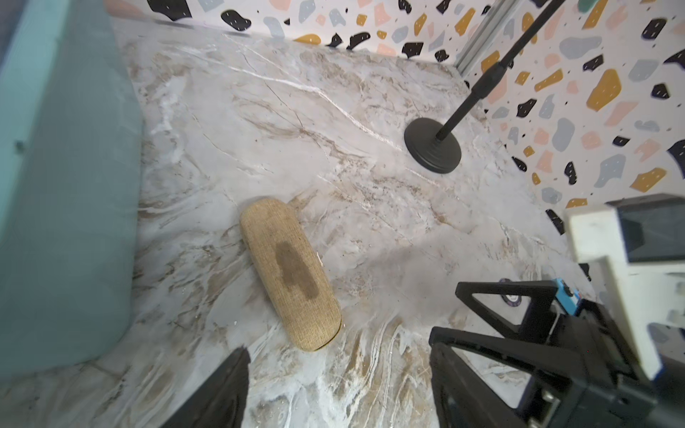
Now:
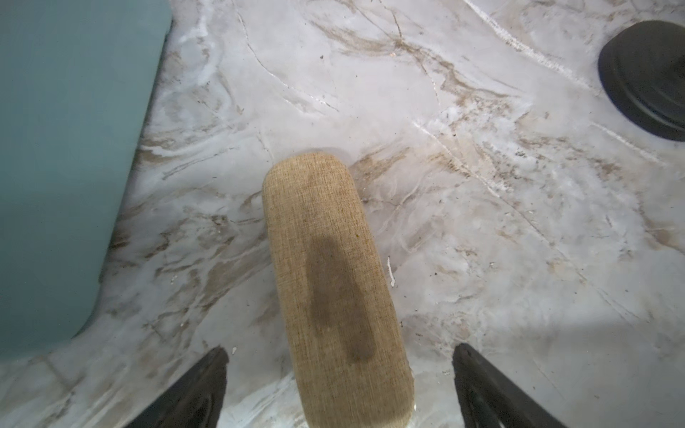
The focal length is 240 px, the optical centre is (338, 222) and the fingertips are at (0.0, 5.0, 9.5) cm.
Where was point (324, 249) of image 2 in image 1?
[284, 248]
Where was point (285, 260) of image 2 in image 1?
[264, 258]
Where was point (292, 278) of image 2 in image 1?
[269, 265]
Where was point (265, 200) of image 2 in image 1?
[243, 229]
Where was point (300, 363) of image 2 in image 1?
[282, 307]
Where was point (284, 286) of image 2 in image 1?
[265, 271]
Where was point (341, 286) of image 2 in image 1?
[296, 264]
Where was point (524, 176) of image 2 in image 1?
[378, 198]
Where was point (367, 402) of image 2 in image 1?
[319, 316]
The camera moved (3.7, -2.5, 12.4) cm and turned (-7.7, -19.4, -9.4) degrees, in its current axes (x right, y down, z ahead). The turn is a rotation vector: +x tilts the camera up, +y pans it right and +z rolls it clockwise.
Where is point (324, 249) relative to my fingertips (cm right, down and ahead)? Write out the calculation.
Same point in image 1: (284, 248)
Lens distortion: small
With the camera's turn undone = (284, 248) rotated by (7.7, 19.4, 9.4) degrees = (365, 213)
Parallax in x = 365 − 324 = 41 px
Pixels from centre = 365 − 338 = 27 px
Depth = (focal length × move right − pixels from centre × move ahead) ÷ parallax = (240 × 3.7 − 27 × 12.4) ÷ 41 = (888 − 334.8) ÷ 41 = 553.2 ÷ 41 = 13.5 cm
Right of the camera = (x − centre x) × depth ÷ focal length = (324 − 338) × 13.5 ÷ 240 = -0.8 cm
Down from the camera = (y − centre y) × depth ÷ focal length = (249 − 222) × 13.5 ÷ 240 = 1.5 cm
From the fingertips = (right, down, depth) − fingertips = (-0.8, 1.5, 13.5) − (0.0, 5.0, 9.5) = (-0.8, -3.5, 4.0) cm
Between the fingers? no
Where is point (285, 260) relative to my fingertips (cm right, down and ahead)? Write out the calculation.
Same point in image 1: (264, 258)
Lens distortion: small
With the camera's turn undone = (264, 258) rotated by (7.7, 19.4, 9.4) degrees = (346, 219)
Parallax in x = 346 − 285 = 61 px
Pixels from centre = 346 − 338 = 8 px
Depth = (focal length × move right − pixels from centre × move ahead) ÷ parallax = (240 × 3.7 − 8 × 12.4) ÷ 61 = (888 − 99.2) ÷ 61 = 788.8 ÷ 61 = 12.9 cm
Right of the camera ≈ -2.8 cm
Down from the camera ≈ 1.9 cm
From the fingertips = (right, down, depth) − fingertips = (-2.8, 1.9, 12.9) − (0.0, 5.0, 9.5) = (-2.8, -3.1, 3.4) cm
Between the fingers? no
